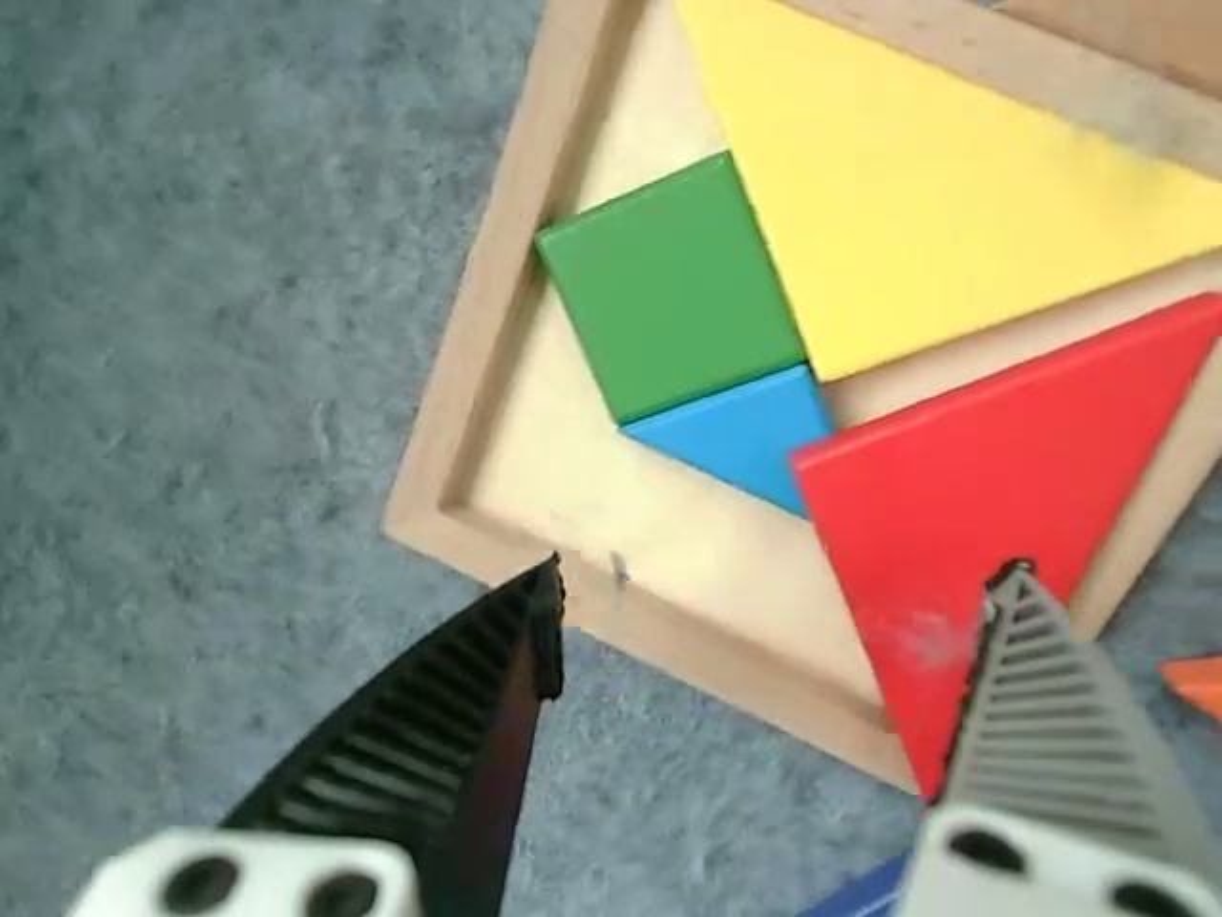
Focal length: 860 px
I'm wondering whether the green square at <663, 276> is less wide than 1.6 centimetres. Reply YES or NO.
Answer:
NO
